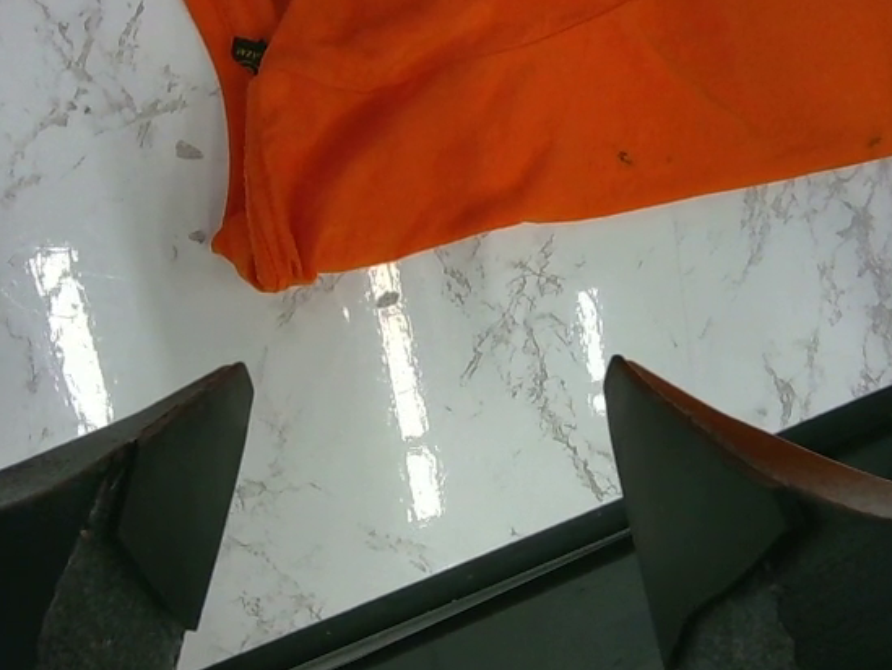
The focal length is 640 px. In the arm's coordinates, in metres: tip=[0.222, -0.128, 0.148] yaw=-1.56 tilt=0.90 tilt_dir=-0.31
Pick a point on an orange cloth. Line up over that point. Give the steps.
Orange cloth: pixel (478, 69)
Where the gripper would land: (311, 328)
Gap right in the picture ≈ 0.074 m
Gap up in the picture ≈ 0.115 m
Picture right, in the arm's axes = (cos(yaw), sin(yaw)) = (cos(-1.56), sin(-1.56)) = (0.011, -1.000)
Picture up, in the arm's axes = (-sin(yaw), cos(yaw)) = (1.000, 0.011)
Move = gap right × picture right + gap up × picture up = 0.074 × (0.011, -1.000) + 0.115 × (1.000, 0.011) = (0.116, -0.073) m
Target = tip + move = (0.222, -0.128) + (0.116, -0.073) = (0.338, -0.201) m
Length of the move = √(0.116² + (-0.073)²) = 0.137 m
Lined up to begin with (within 0.02 m)? 0.137 ≥ 0.02, so no
